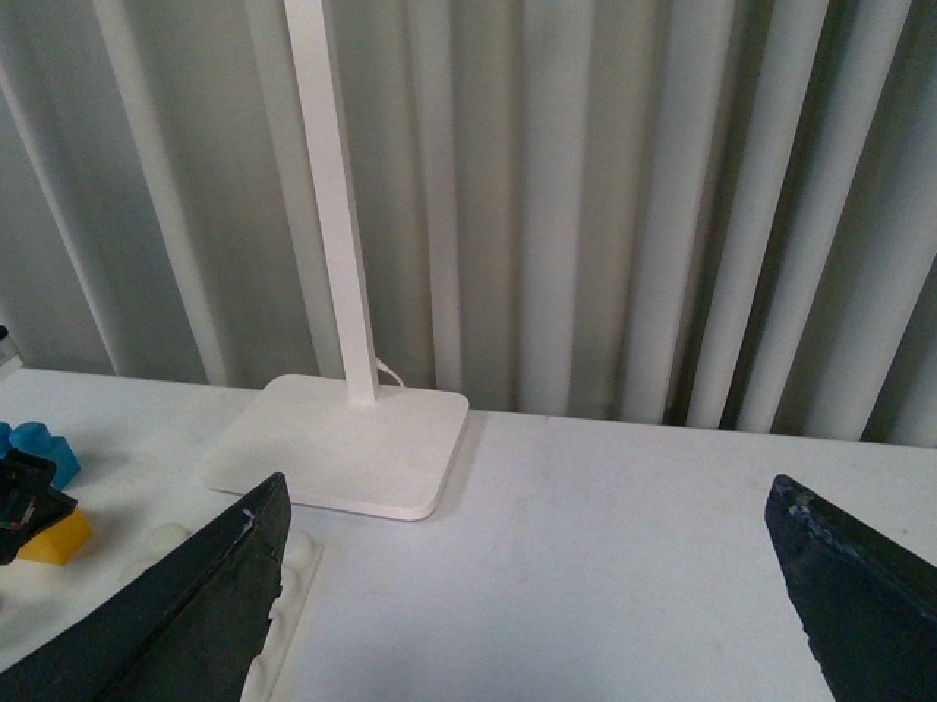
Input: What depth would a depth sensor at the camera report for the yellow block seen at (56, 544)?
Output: Roughly 407 mm.
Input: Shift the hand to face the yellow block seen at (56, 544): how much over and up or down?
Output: Left: 300 mm, down: 249 mm.
